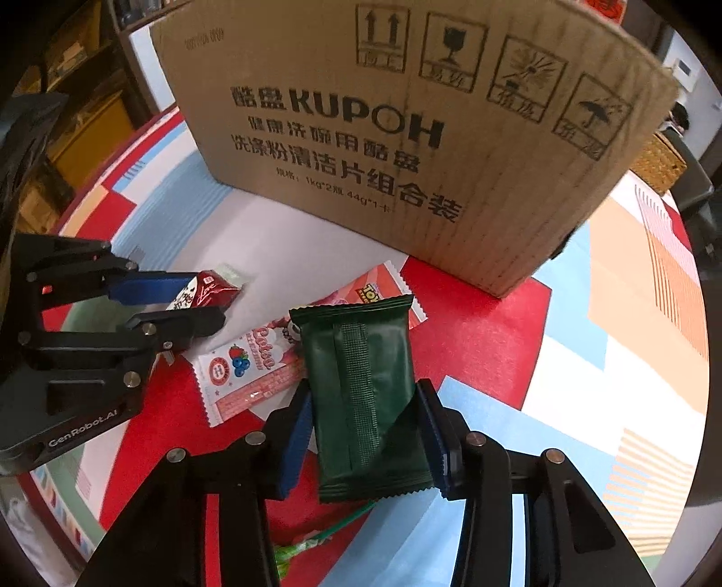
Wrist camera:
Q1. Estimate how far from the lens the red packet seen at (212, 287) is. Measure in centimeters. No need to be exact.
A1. It's about 13 cm away.

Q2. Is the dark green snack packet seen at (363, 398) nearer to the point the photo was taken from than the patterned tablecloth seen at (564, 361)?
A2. Yes.

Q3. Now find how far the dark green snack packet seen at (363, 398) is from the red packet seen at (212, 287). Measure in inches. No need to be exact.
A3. Roughly 4 in.

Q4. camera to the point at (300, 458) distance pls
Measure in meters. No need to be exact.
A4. It's about 0.08 m away.

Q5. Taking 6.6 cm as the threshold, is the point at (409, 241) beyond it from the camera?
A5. Yes.

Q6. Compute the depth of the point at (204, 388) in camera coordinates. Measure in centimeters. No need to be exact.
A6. 13 cm.

